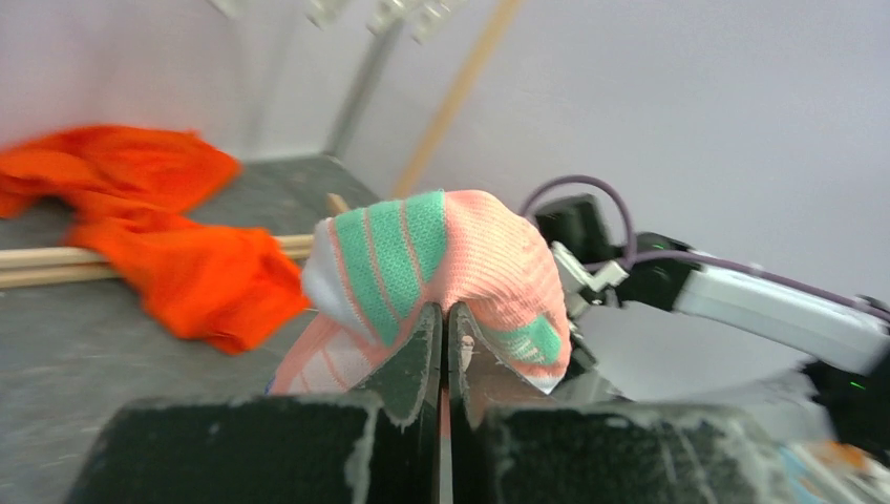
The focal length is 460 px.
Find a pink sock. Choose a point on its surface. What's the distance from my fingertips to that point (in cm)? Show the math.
Where the fingertips would meet: pixel (446, 310), depth ≈ 14.9 cm
Pink sock: pixel (462, 252), depth ≈ 14.5 cm
Forward = object depth − fingertip depth = 14.5 − 14.9 = -0.4 cm
Right of the fingertips ≈ 0.5 cm
Down from the fingertips ≈ -1.9 cm
Total distance = √(forward² + right² + down²) = √((-0.4)² + 0.5² + (-1.9)²) = 2.0 cm
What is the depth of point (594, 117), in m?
0.78
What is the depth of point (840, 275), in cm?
68.8
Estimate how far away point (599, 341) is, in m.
0.89
